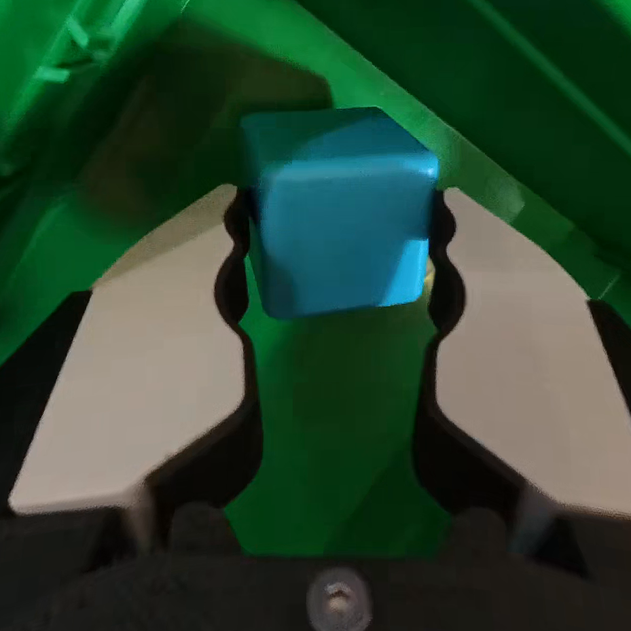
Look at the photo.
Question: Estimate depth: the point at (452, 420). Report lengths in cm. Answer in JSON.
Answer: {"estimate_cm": 7.5}

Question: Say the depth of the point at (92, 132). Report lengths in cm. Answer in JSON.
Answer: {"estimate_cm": 13.2}

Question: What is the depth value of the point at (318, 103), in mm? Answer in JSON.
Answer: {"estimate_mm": 158}

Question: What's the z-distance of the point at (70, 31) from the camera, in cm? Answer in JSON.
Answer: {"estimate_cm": 7.5}

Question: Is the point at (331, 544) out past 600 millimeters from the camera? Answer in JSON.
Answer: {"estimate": false}

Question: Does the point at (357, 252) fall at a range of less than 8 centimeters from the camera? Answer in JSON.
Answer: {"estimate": false}

